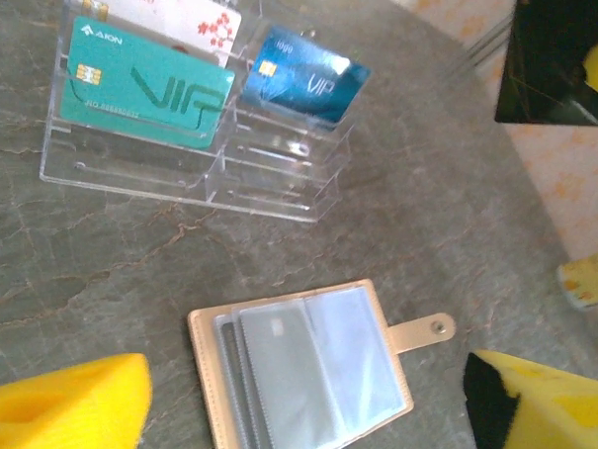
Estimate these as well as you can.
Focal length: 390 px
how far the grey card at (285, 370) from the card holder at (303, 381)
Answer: 1.6 centimeters
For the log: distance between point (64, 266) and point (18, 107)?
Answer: 10.1 centimeters
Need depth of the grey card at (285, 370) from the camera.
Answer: 24.0 centimeters
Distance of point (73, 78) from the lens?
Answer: 20.3 centimeters
